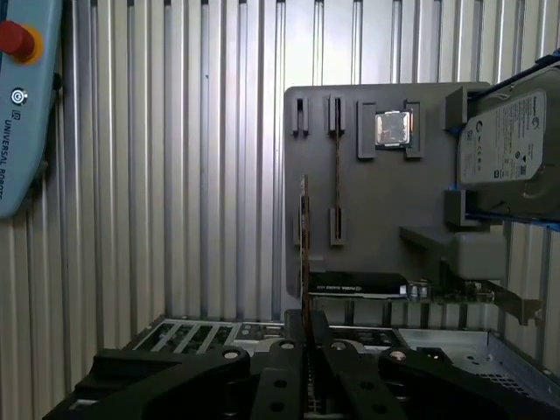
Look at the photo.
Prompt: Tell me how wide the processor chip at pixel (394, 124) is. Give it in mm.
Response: That'd be about 32 millimetres.

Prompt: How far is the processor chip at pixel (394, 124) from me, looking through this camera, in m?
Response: Close to 0.335 metres.

